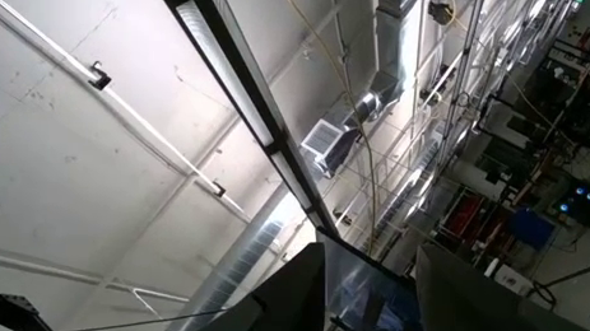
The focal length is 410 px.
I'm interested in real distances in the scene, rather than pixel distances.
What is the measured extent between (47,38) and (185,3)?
1035 millimetres

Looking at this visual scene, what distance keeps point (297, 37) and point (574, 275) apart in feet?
12.16

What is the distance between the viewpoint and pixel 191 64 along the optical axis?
2967 mm

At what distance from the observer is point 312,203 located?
3.47m

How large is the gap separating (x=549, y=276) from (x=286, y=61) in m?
3.98

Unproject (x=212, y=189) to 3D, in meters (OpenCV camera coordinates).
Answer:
(-0.715, 0.211, 3.715)

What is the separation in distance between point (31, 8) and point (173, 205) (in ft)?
5.87

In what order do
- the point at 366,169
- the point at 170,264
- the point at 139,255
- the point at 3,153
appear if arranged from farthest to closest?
the point at 366,169, the point at 170,264, the point at 139,255, the point at 3,153

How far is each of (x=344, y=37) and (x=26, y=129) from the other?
2.85 m

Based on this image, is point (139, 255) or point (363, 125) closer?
point (139, 255)

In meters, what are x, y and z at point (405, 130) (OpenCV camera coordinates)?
(1.544, -0.485, 5.688)

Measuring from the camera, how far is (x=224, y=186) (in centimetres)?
387.4

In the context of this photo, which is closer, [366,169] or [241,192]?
[241,192]

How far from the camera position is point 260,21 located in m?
3.18

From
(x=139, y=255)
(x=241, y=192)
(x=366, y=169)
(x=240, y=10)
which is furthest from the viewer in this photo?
(x=366, y=169)

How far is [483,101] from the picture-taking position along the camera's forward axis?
5.75m

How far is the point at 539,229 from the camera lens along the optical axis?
17.198 feet

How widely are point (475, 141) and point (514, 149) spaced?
0.58 m

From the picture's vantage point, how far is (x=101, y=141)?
269.7 centimetres

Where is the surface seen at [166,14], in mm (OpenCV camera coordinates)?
(-766, -906, 2634)

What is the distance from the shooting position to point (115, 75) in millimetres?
2556

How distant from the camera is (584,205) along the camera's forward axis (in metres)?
4.44
